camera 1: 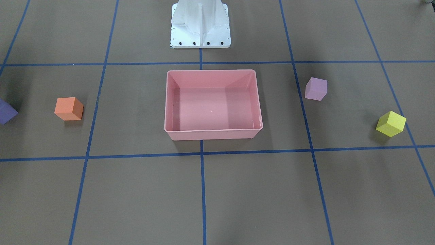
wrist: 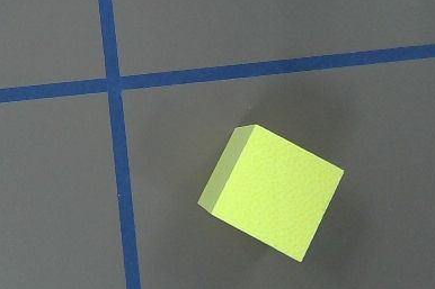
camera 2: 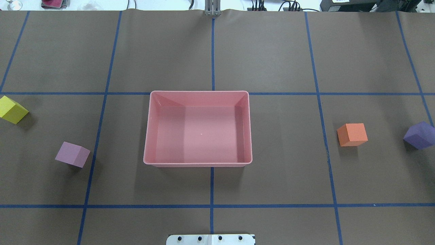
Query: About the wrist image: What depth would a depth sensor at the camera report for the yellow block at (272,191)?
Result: 31.1 cm.
